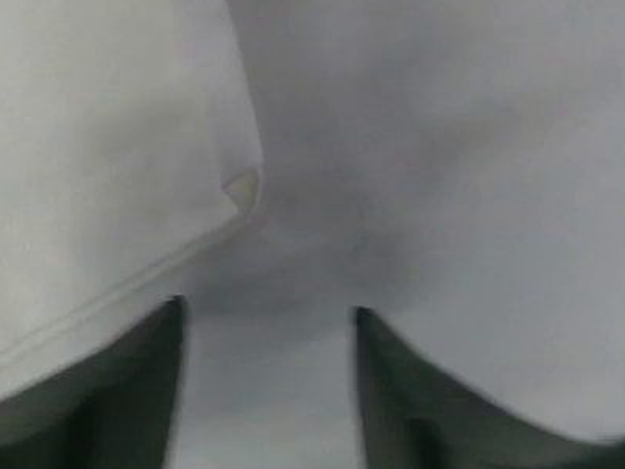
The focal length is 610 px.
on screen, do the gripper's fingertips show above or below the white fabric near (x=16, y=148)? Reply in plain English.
In the photo, the gripper's fingertips are below the white fabric near (x=16, y=148).
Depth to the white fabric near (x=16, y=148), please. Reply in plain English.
The camera is 13.7 centimetres from the white fabric near (x=16, y=148).
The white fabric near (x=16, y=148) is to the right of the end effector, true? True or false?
False.
